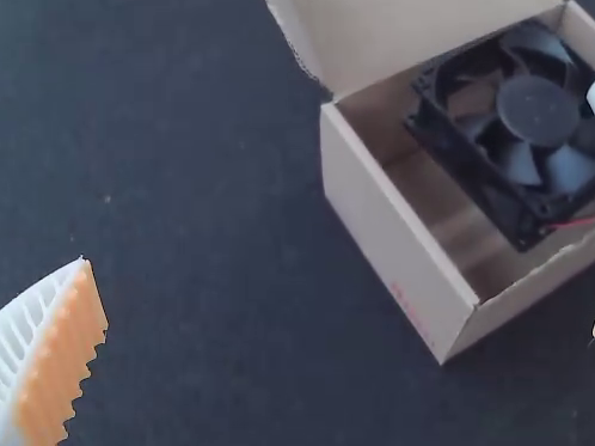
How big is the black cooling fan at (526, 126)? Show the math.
Physical size ≈ 10.1 cm
Edges: (459, 53), (593, 198)
Size in pixels = √((593 - 459)² + (198 - 53)²) = 197 px
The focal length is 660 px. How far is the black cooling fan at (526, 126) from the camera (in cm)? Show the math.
Depth = focal length · physical size / size in pixels = 660 · 10.1 / 197 = 33.8 cm
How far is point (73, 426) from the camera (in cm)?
31.1
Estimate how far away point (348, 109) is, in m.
0.322
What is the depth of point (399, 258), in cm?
32.6
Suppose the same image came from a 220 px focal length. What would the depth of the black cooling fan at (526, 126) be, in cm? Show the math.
Depth = focal length · physical size / size in pixels = 220 · 10.1 / 197 = 11.3 cm
